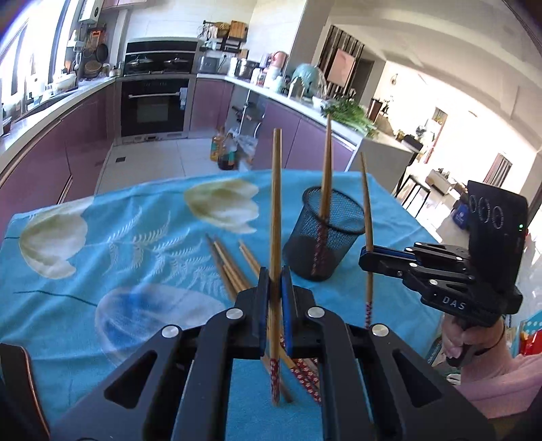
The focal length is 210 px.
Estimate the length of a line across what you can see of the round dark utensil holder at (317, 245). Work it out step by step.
True size ≈ 12.7 cm
Opposite edges: (309, 279), (341, 192)
Apparent size = √((341 − 309)² + (279 − 192)²) = 93 px
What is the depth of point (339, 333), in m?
0.066
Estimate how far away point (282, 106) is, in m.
1.182
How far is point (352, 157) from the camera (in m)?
0.812
